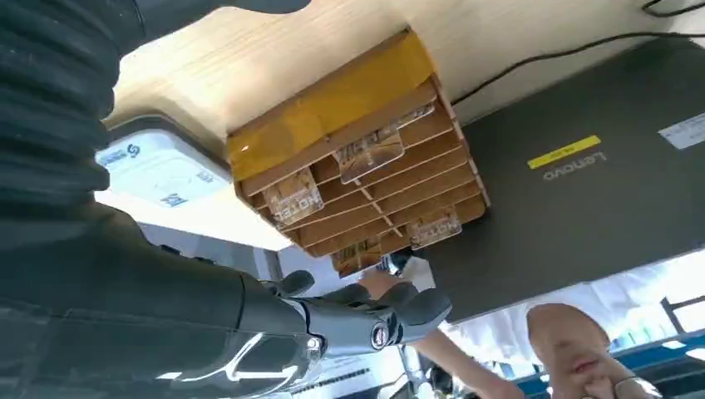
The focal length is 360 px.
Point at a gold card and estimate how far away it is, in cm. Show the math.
Position in the image: (292, 195)
Edges: (284, 179), (303, 217)
Apparent span = √((303 - 284)² + (217 - 179)²) = 42 px
Physical span ≈ 4.1 cm
Depth = focal length · physical span / apparent span = 360 · 4.1 / 42 = 35.1 cm
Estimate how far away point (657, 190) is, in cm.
34.0
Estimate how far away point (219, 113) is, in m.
0.331
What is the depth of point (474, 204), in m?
0.393
